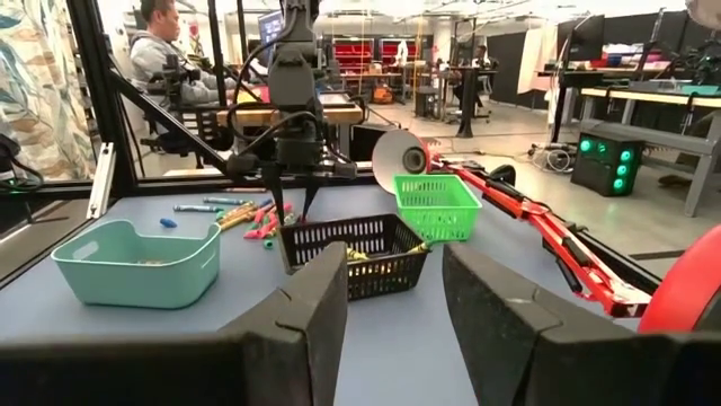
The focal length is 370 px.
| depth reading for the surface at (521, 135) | 4.7 m |
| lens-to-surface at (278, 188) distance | 0.5 m |
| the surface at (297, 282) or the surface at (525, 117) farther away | the surface at (525, 117) |
